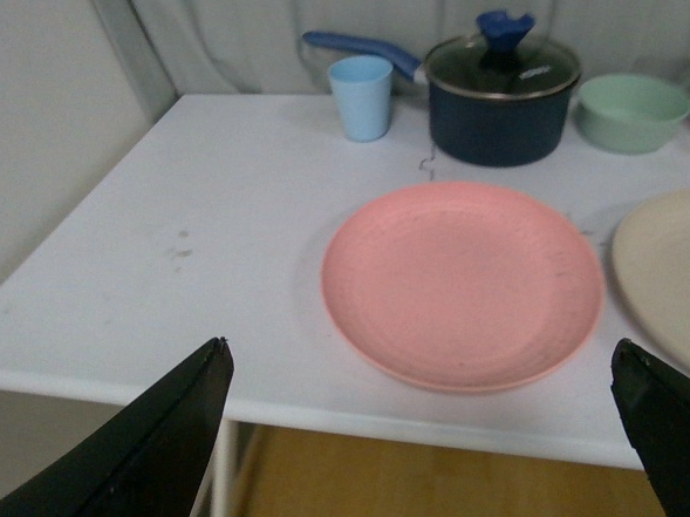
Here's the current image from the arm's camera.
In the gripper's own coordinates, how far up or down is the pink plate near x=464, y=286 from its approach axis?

16.9 centimetres down

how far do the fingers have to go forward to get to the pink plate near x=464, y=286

25.9 centimetres

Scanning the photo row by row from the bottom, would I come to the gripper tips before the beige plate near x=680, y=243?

yes

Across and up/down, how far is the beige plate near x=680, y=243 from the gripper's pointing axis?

27.2 centimetres to the right, 13.9 centimetres down

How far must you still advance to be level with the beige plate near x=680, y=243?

28.4 centimetres

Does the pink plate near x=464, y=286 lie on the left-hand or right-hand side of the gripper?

right

